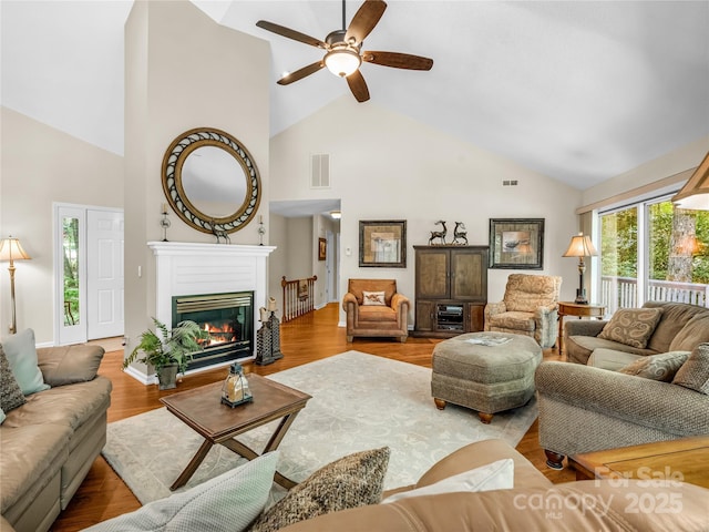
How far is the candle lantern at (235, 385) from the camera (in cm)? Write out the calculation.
Edge pixels: (236, 362), (236, 407)
Real size ≈ 24.9 cm
Size in pixels = 407 − 362 = 45 px
Focal length ≈ 340 px
Depth = focal length × real size / size in pixels = 340 × 24.9 / 45 = 188.1 cm
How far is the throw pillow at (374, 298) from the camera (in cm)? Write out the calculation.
Edge pixels: (362, 298), (385, 298)
Real size ≈ 37.1 cm
Size in pixels = 385 − 362 = 23 px
Depth = focal length × real size / size in pixels = 340 × 37.1 / 23 = 548.4 cm
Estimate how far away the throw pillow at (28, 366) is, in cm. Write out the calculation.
Edge pixels: (16, 333), (36, 393)
Real size ≈ 34.1 cm
Size in pixels = √((36 − 16)² + (393 − 333)²) = 63 px
Depth = focal length × real size / size in pixels = 340 × 34.1 / 63 = 184.0 cm
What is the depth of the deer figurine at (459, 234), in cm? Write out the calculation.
Edge pixels: (460, 221), (460, 244)
Real size ≈ 38.6 cm
Size in pixels = 244 − 221 = 23 px
Depth = focal length × real size / size in pixels = 340 × 38.6 / 23 = 570.6 cm
